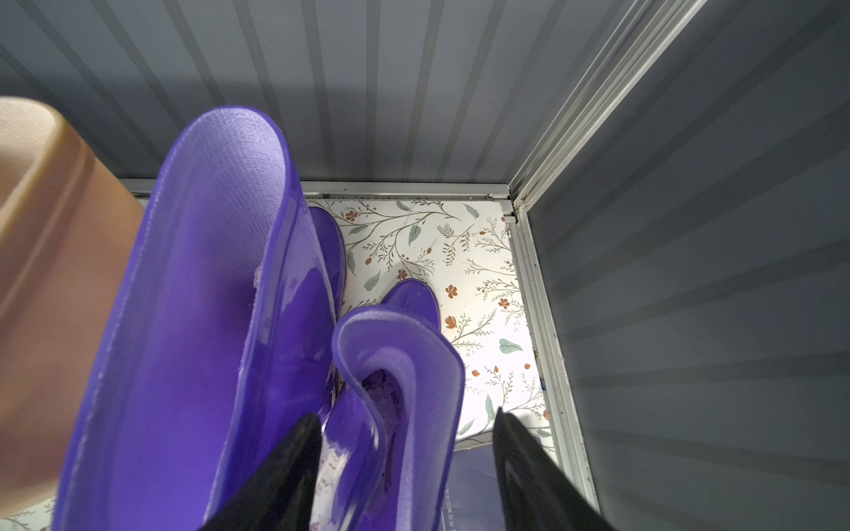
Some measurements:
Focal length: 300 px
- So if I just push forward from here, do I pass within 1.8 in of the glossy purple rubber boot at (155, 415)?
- no
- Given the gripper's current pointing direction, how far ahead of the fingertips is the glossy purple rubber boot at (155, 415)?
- 1.2 cm
